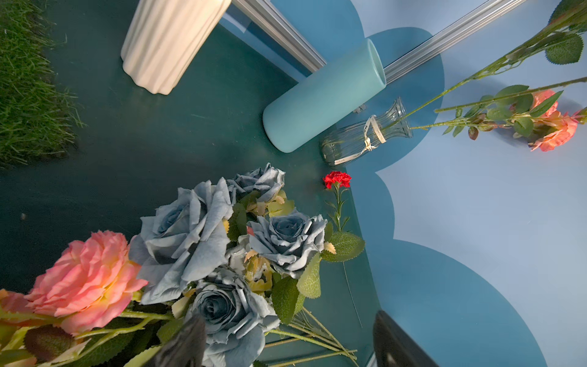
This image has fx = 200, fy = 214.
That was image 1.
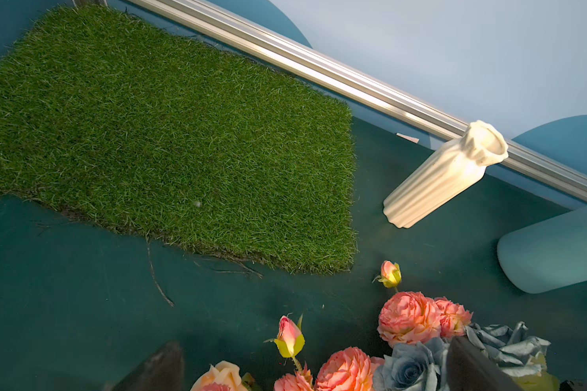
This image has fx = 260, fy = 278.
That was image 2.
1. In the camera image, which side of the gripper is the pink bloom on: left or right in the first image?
left
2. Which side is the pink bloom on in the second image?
right
